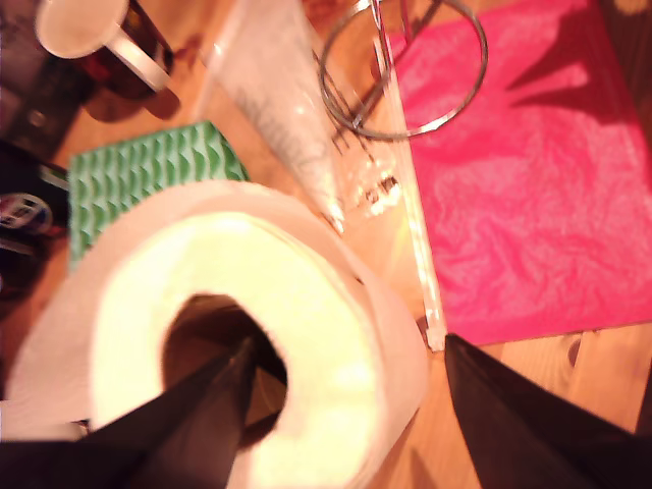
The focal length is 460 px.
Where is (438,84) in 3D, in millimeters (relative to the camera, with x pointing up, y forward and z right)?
(132, 368, 84)

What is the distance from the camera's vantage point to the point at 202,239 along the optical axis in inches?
5.58

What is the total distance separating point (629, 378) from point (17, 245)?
467mm

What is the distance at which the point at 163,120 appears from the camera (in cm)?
42.4

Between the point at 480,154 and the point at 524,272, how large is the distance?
3.69 inches

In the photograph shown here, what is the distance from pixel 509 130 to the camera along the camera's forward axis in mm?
345

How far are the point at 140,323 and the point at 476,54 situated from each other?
1.087ft

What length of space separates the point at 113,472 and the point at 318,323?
0.068 metres

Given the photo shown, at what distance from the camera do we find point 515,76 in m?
0.353

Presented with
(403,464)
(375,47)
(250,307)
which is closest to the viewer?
(250,307)

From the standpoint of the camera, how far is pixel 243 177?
35.4 centimetres

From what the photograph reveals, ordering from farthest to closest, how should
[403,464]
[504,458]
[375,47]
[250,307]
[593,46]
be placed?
[375,47]
[593,46]
[403,464]
[250,307]
[504,458]

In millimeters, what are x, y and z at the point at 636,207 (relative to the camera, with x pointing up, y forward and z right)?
(29, 311, 204)

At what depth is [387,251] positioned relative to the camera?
348 mm

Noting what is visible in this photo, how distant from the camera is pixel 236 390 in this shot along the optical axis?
114 millimetres

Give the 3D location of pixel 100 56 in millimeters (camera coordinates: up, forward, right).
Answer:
(154, 369, -186)

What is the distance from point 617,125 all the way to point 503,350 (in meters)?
0.178

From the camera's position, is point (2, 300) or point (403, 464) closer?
point (403, 464)

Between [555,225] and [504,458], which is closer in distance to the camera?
[504,458]

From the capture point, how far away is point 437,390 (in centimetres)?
31.8

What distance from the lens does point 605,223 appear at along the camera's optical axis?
1.030ft

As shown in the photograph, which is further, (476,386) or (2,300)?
(2,300)

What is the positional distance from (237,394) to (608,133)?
32.6cm
